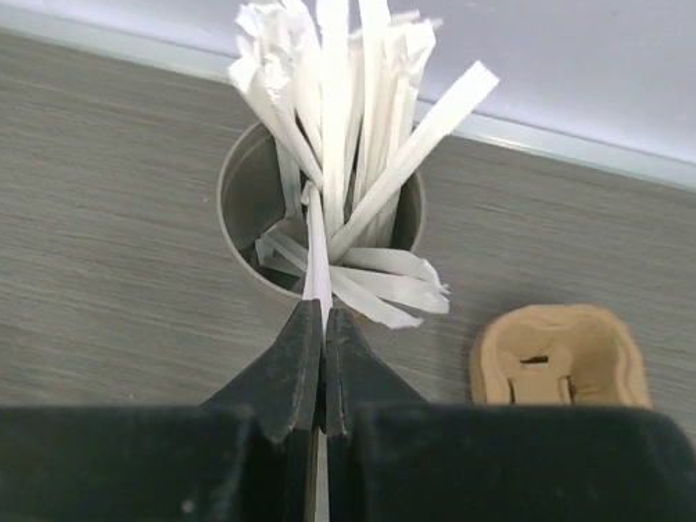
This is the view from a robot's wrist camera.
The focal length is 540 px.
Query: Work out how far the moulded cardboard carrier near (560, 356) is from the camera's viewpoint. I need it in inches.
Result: 15.2 inches
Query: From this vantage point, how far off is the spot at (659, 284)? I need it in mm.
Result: 435 millimeters
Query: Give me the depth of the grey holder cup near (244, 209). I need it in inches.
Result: 11.4 inches
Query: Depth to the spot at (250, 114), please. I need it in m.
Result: 0.451 meters
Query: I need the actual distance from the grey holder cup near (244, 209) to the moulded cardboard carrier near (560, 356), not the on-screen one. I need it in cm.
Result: 24.6 centimeters
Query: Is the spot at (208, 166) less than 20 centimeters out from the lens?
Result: no
